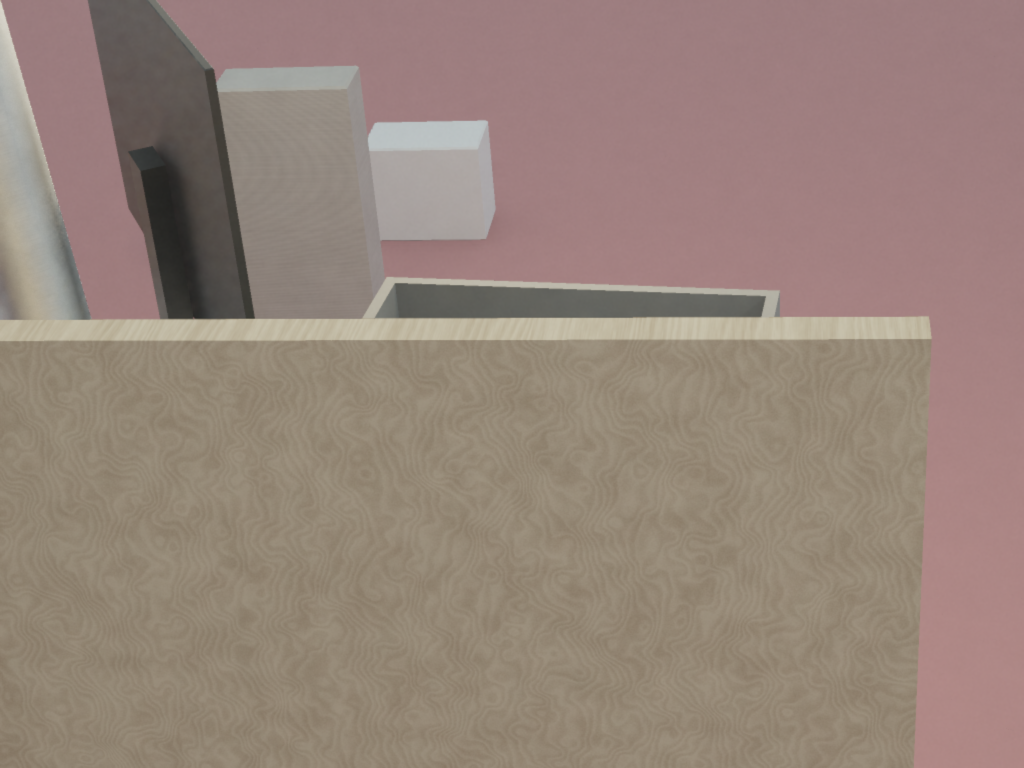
<question>checking depth order, the spot at (x=376, y=127) or the spot at (x=46, y=176) nearer the camera?</question>
<answer>the spot at (x=46, y=176)</answer>
<question>Which one is deeper in the image, the spot at (x=213, y=626) or the spot at (x=23, y=289)?</question>
<answer>the spot at (x=23, y=289)</answer>
<question>Give me the range from the camera to the spot at (x=74, y=253). Roughly is fine.</question>
<answer>387 centimeters</answer>
<question>Tell me the distance from the viewpoint to the spot at (x=185, y=284). Roughly is fine.</question>
<answer>187 centimeters</answer>
<question>how far away is the spot at (x=376, y=127) from the spot at (x=213, y=626)
Roughly is fine.</question>
<answer>294 centimeters</answer>
<question>How far back from the lens is the spot at (x=526, y=305)? Roughly is fine.</question>
<answer>189 centimeters</answer>
